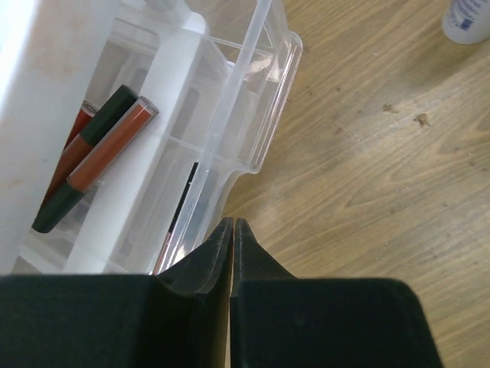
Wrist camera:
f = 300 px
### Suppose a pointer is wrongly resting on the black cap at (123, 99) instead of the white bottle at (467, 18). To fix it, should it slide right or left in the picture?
Right.

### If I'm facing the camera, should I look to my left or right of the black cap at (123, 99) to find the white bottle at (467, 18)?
Left.

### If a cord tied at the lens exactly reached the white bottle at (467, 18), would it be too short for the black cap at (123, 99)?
No.

